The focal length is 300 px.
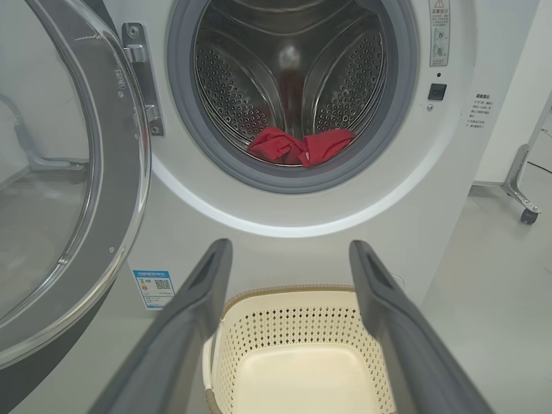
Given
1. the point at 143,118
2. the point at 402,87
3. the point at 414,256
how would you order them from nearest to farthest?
the point at 143,118 < the point at 402,87 < the point at 414,256

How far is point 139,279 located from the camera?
555 millimetres

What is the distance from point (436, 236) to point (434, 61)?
27.5cm

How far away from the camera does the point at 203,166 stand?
449mm

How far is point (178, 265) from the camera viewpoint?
0.531m

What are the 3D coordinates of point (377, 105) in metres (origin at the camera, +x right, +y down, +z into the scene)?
(0.146, -0.146, 0.416)

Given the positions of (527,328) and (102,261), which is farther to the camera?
(527,328)

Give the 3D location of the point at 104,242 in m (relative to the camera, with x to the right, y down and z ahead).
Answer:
(-0.167, 0.035, 0.302)

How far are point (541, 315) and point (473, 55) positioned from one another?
61.9 centimetres

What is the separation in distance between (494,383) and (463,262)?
332mm

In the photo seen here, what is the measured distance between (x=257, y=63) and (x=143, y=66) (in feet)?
1.091

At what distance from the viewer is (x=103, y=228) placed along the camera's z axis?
0.998ft

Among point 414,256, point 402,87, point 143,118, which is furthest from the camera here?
point 414,256

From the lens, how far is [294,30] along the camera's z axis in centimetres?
58.3

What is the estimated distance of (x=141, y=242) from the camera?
502 mm

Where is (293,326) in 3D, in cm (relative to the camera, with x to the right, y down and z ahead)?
(3.1, 20.7, 52.3)

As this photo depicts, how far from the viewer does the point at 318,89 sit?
66.1 centimetres

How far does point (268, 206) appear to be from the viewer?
48.2 centimetres

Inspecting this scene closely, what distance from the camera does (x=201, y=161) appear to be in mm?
445

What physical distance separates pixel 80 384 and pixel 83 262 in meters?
0.327

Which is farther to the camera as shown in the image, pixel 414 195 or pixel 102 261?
pixel 414 195

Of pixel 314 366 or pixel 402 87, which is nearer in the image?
pixel 402 87

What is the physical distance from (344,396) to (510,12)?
566 mm
